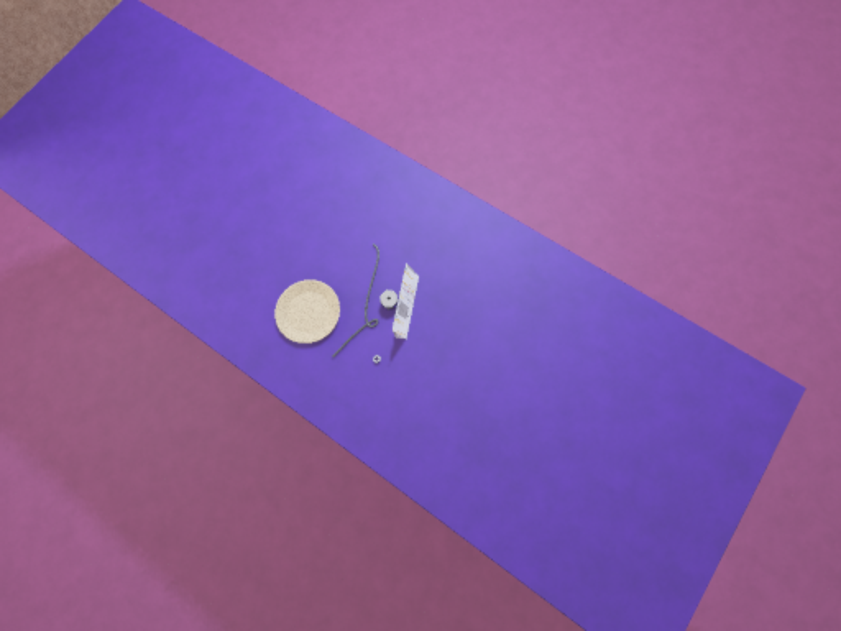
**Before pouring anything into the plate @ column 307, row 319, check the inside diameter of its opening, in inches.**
5 inches

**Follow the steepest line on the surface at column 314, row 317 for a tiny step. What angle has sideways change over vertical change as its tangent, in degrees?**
90°

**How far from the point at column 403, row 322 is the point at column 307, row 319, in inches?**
8 inches

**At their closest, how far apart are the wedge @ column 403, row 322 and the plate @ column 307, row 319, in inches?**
5 inches

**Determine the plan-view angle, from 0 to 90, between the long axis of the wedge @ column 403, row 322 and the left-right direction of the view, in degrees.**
79°

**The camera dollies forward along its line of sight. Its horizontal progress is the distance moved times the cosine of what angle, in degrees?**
74°

